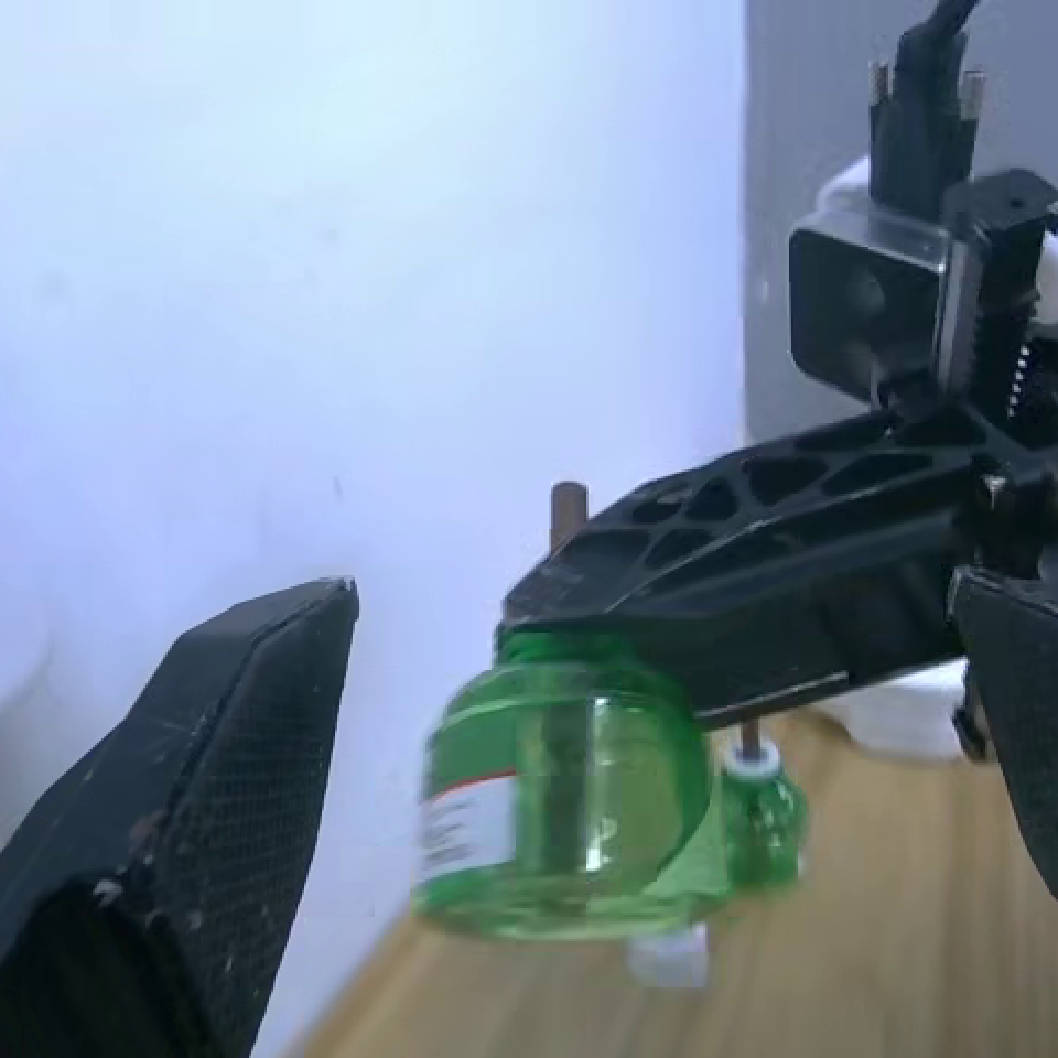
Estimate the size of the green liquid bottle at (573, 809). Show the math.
True size: about 3.6 cm
Edges: (573, 635), (573, 937)
Size in pixels = 937 - 635 = 302 px
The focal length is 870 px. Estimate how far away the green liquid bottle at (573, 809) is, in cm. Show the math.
Depth = focal length * true size / size in pixels = 870 * 3.6 / 302 = 10.4 cm
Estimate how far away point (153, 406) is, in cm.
22.8
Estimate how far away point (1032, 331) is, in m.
0.131
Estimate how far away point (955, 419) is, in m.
0.124
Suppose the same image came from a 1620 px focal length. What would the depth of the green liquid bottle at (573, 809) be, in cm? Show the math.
Depth = focal length * true size / size in pixels = 1620 * 3.6 / 302 = 19.3 cm
